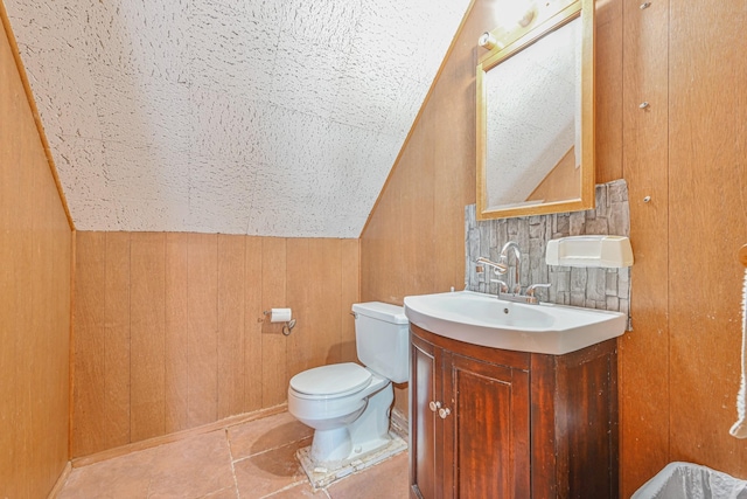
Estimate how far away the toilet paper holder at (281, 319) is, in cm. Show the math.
Edge pixels: (264, 311), (292, 331)
Actual span ≈ 23.2 cm
Span in the image = √((292 - 264)² + (331 - 311)²) = 34 px
Focal length ≈ 320 px
Distance from the camera = focal length · actual span / span in the image = 320 · 23.2 / 34 = 218.4 cm
